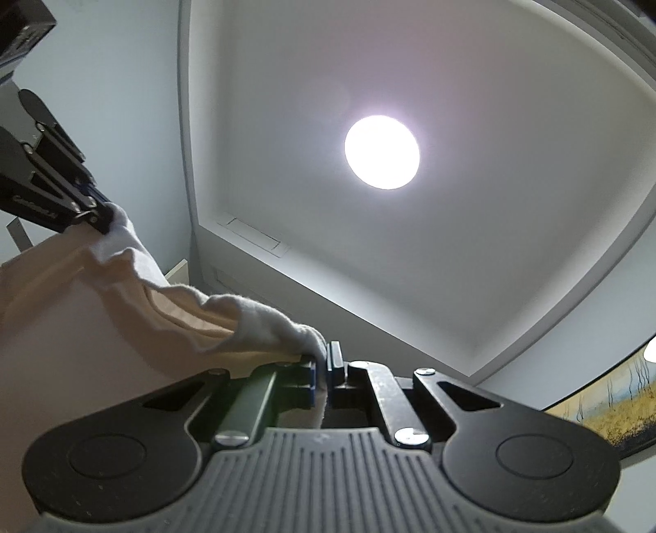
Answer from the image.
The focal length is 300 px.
<question>Which one is closer up, the point at (509, 226) or the point at (241, 240)?
[A] the point at (509, 226) [B] the point at (241, 240)</question>
<answer>A</answer>
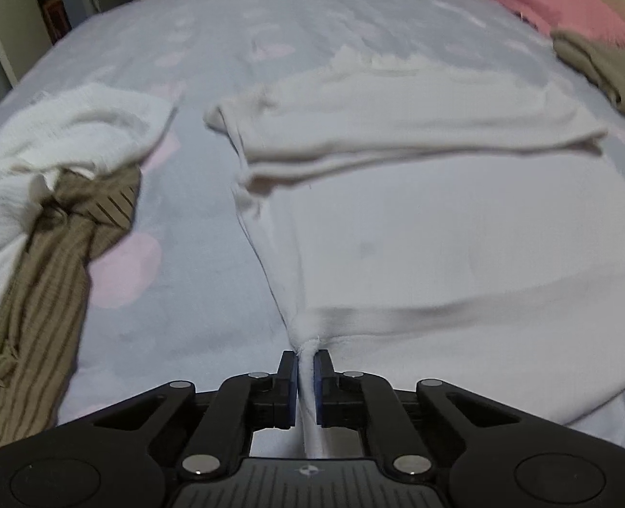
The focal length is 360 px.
<question>Which one is closer up, the point at (538, 432) or the point at (185, 140)?
[A] the point at (185, 140) [B] the point at (538, 432)</question>
<answer>B</answer>
